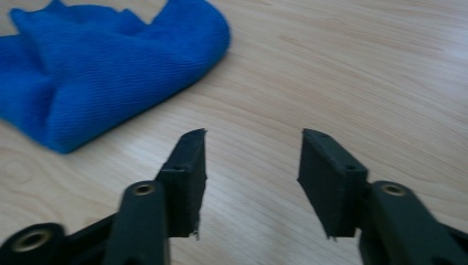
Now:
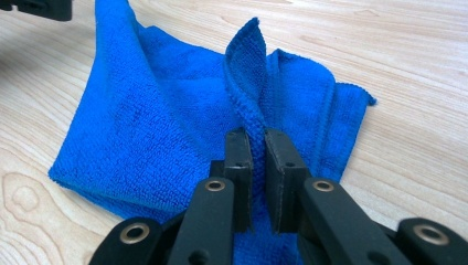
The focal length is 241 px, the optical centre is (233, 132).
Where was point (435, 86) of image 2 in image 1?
[386, 85]
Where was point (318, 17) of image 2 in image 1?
[295, 20]
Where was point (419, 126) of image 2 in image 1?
[374, 116]
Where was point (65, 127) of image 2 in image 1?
hidden
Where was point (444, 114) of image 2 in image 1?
[391, 107]
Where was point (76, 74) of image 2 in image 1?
hidden
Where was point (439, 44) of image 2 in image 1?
[390, 52]
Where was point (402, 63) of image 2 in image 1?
[362, 65]
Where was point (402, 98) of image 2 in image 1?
[361, 93]
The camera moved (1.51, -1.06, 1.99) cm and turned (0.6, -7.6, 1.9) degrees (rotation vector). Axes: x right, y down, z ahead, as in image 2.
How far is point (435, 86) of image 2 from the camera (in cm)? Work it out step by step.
Same point in image 1: (386, 85)
Lens distortion: small
With the camera's turn undone = (386, 85) rotated by (-0.6, 7.6, -1.9) degrees = (433, 77)
Parallax in y = 77 - 86 = -9 px, too small to triangulate
Depth ≈ 16.2 cm
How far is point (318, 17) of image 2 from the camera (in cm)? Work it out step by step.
Same point in image 1: (295, 20)
Lens distortion: small
With the camera's turn undone = (295, 20) rotated by (-0.6, 7.6, -1.9) degrees = (326, 16)
Parallax in x = 326 - 318 = 8 px, too small to triangulate
Depth ≈ 23.0 cm
